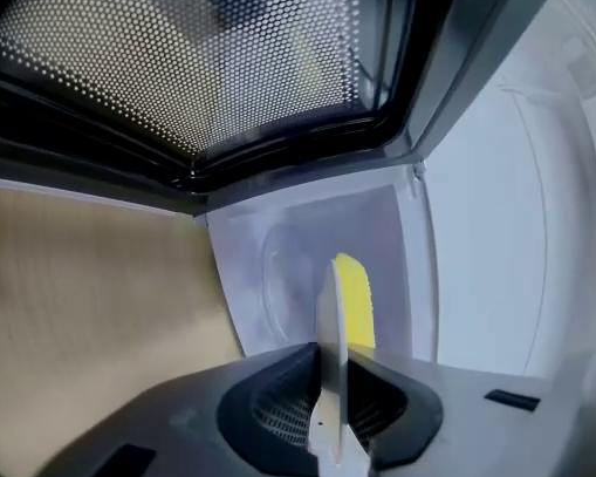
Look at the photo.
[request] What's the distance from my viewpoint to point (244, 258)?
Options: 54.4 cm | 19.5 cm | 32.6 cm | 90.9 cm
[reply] 19.5 cm
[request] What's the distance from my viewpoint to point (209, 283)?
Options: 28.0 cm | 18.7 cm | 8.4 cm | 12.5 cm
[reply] 18.7 cm
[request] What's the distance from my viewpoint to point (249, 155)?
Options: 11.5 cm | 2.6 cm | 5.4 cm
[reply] 11.5 cm
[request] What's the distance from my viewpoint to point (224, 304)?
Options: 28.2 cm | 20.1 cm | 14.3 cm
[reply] 20.1 cm
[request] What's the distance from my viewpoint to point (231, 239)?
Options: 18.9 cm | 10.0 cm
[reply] 18.9 cm
